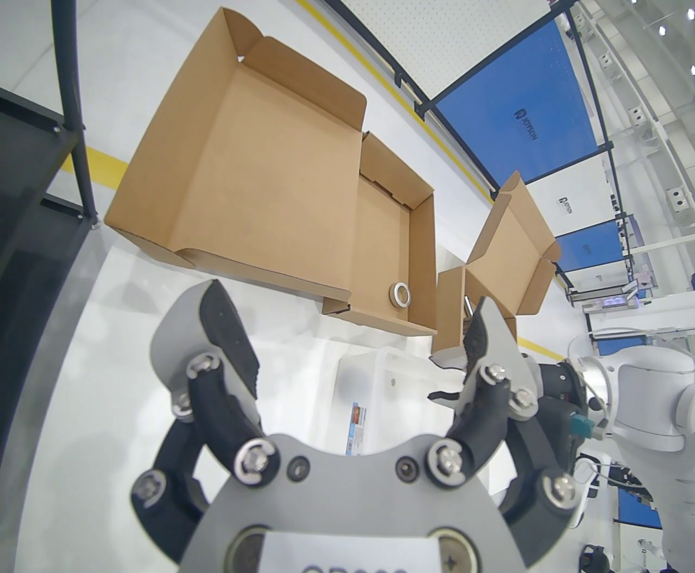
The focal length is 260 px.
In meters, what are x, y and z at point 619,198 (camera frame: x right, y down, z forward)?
(2.896, -0.959, 2.591)

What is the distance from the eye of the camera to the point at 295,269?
1.032ft

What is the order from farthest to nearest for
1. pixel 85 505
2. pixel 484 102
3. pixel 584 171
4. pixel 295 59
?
pixel 584 171 > pixel 484 102 > pixel 295 59 > pixel 85 505

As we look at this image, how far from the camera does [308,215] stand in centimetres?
34.5

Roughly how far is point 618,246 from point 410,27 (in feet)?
12.590

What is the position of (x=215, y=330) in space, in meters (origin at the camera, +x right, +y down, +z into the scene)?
(-0.049, 0.015, 0.092)

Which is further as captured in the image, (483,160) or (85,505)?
(483,160)

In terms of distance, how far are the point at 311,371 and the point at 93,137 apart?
99.6 centimetres

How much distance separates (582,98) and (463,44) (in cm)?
106.8

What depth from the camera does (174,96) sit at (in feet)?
0.789

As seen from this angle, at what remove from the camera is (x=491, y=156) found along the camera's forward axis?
2568mm

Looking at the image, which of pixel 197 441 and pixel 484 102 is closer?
pixel 197 441

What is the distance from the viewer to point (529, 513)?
58mm

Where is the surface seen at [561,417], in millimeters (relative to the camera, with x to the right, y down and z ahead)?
(165, 103, 195)

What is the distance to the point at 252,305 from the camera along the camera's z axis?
32.9 cm

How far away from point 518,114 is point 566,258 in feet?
9.234

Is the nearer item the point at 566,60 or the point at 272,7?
the point at 272,7

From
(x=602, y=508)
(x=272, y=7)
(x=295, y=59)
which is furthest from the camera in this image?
(x=602, y=508)

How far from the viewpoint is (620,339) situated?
13.473 feet

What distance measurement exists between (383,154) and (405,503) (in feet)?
1.692

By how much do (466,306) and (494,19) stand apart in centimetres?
204.7

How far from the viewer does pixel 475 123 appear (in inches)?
88.99

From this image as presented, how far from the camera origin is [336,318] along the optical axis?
0.407 meters
